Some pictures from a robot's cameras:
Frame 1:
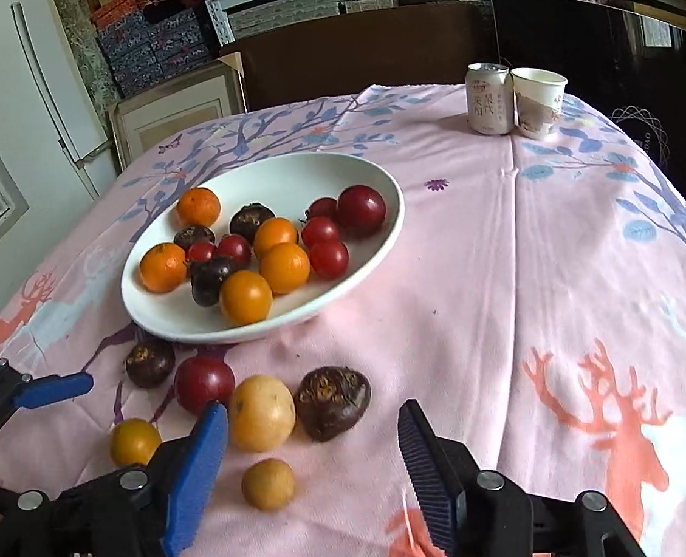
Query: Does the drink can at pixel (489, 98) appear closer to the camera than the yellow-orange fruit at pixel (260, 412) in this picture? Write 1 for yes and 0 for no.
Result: 0
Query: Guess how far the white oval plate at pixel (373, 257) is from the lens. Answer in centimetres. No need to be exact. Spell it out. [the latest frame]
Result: Twenty-four centimetres.
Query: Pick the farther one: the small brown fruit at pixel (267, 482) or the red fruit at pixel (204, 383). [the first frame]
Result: The red fruit.
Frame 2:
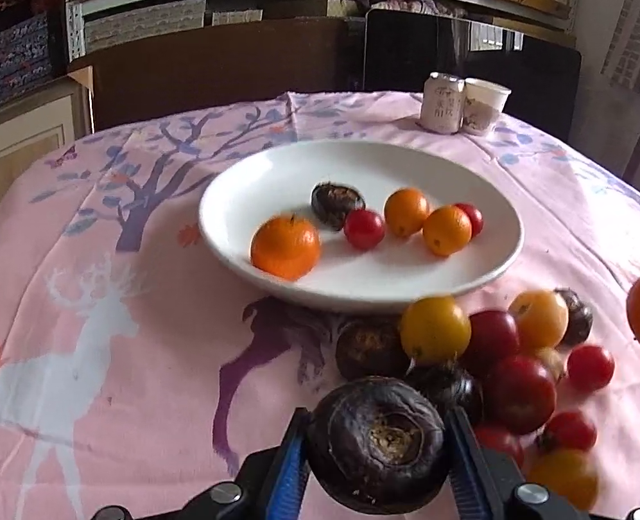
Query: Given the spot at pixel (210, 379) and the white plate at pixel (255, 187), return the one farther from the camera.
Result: The white plate at pixel (255, 187).
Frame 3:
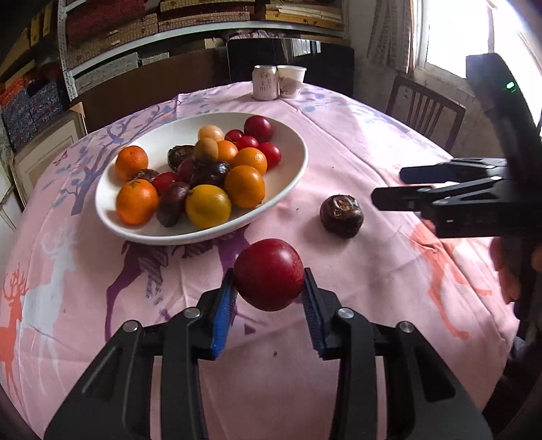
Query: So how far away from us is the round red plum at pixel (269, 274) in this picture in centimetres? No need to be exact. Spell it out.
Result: Ten centimetres.
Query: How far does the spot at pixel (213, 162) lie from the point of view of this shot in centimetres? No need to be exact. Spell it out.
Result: Nineteen centimetres.
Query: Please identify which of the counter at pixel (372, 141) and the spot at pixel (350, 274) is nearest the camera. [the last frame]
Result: The spot at pixel (350, 274).
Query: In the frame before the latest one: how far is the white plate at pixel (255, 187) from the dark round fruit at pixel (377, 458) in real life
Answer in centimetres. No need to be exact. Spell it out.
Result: Twenty-nine centimetres.
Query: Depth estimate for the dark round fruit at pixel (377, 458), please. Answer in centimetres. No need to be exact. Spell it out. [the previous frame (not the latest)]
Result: Nine centimetres.
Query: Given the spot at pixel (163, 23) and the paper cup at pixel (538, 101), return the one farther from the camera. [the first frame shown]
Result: The spot at pixel (163, 23).
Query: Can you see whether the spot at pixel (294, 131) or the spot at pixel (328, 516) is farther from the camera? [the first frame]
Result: The spot at pixel (294, 131).
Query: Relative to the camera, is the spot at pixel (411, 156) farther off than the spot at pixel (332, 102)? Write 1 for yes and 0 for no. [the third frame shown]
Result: 0
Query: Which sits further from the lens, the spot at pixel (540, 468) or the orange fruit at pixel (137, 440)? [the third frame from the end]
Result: The orange fruit at pixel (137, 440).
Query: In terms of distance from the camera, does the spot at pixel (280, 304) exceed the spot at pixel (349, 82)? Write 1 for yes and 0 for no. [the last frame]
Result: 0
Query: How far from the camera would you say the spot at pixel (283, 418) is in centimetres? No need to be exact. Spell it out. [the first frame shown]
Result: Eighteen centimetres.
